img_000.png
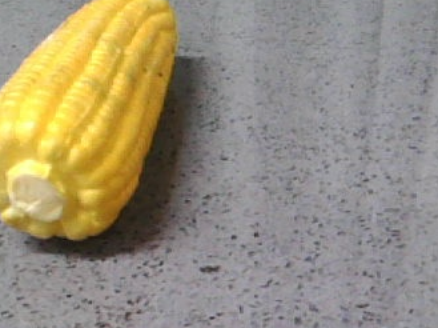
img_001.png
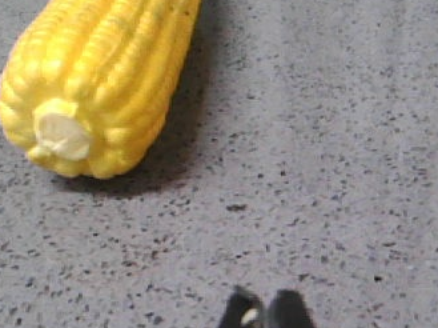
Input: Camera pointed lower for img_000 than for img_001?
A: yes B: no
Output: B
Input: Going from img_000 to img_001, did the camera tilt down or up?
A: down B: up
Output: A
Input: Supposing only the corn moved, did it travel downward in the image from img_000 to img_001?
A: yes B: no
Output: B
